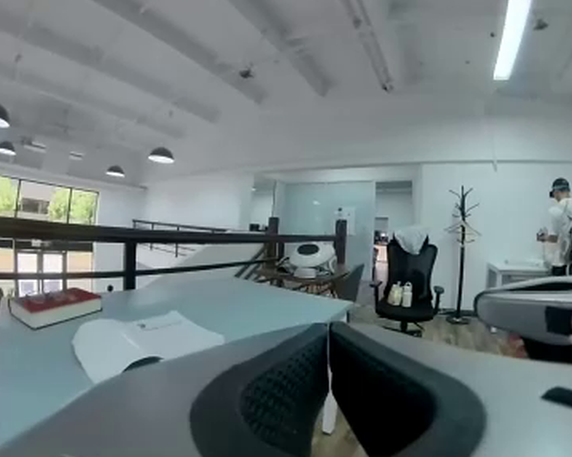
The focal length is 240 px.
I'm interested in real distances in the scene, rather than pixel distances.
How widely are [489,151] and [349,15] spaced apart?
2.615 meters

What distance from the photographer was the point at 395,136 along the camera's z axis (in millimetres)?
3370

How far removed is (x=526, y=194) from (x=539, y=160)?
1.783 feet

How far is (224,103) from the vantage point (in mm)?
4764

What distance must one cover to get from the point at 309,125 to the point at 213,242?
338.1cm

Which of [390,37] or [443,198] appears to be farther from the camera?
[443,198]

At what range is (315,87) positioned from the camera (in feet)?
12.079

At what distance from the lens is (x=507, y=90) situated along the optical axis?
7.424 ft

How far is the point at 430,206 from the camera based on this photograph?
3012mm

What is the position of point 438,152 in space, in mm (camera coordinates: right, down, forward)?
(2213, -1112, 2968)

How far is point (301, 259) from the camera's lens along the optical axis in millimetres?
1839

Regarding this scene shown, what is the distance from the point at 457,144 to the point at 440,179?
0.611 metres

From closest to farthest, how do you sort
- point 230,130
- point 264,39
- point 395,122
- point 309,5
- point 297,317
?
point 297,317
point 309,5
point 264,39
point 395,122
point 230,130

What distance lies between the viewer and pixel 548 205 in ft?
6.780

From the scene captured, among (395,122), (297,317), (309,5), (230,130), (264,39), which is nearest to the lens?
(297,317)

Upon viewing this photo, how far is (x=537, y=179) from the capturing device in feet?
7.067

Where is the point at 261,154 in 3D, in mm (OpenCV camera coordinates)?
(-523, -1493, 4759)

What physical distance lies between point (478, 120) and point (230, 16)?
376.9 cm

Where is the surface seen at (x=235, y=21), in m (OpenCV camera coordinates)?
(-0.768, -2.679, 2.552)

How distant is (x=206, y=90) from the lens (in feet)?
14.048

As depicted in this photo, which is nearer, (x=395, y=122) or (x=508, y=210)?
(x=508, y=210)

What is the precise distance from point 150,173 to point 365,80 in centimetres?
607.0
